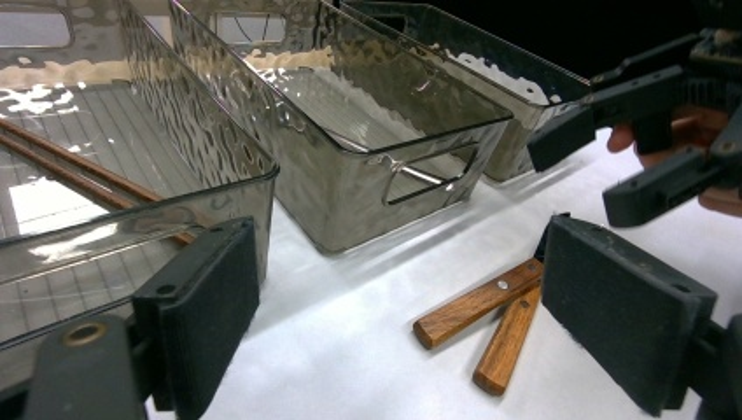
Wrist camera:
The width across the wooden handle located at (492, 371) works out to 1.4 centimeters.
